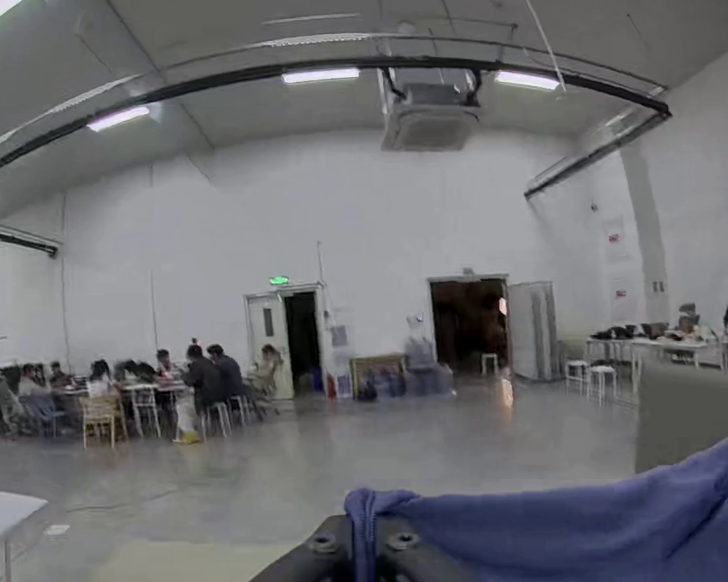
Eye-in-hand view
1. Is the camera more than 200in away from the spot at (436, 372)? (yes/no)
yes
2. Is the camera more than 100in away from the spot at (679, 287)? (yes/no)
yes
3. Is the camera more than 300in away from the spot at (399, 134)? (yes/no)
no
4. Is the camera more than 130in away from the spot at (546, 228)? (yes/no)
yes
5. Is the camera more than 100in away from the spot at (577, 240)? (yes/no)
yes
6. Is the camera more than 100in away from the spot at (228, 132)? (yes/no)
yes
